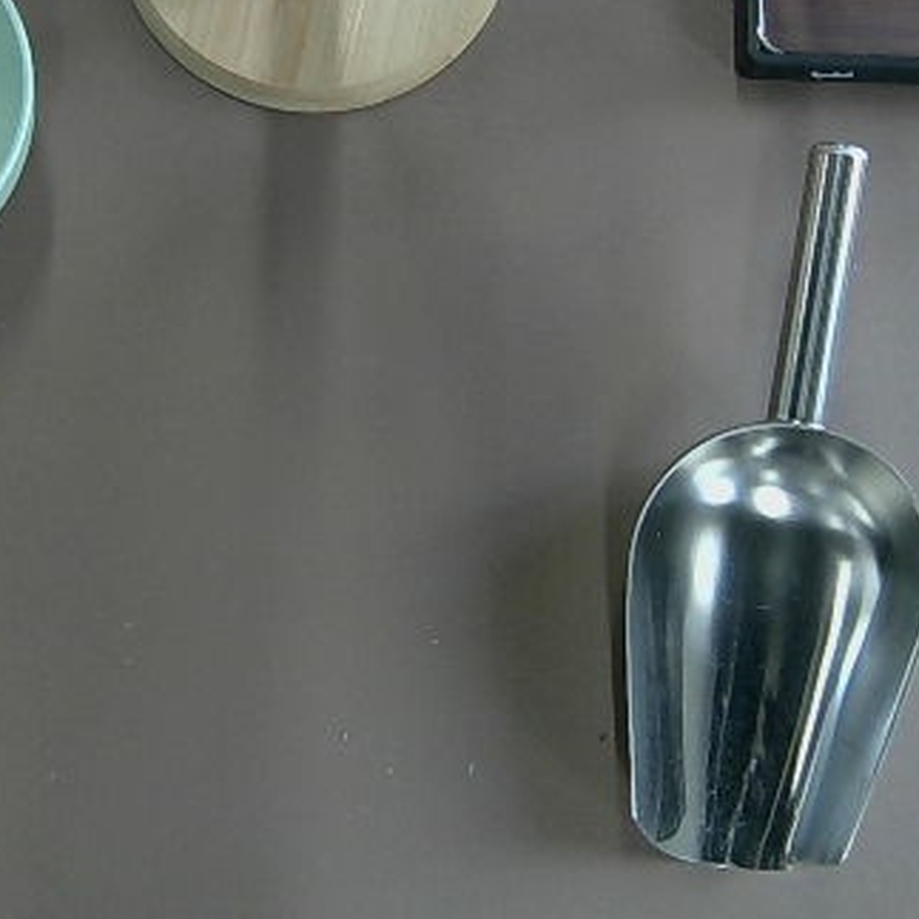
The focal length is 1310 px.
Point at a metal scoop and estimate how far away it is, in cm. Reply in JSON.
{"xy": [783, 547], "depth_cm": 43.7}
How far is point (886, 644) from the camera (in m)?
0.423
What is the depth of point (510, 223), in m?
0.485
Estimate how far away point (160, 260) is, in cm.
48.0
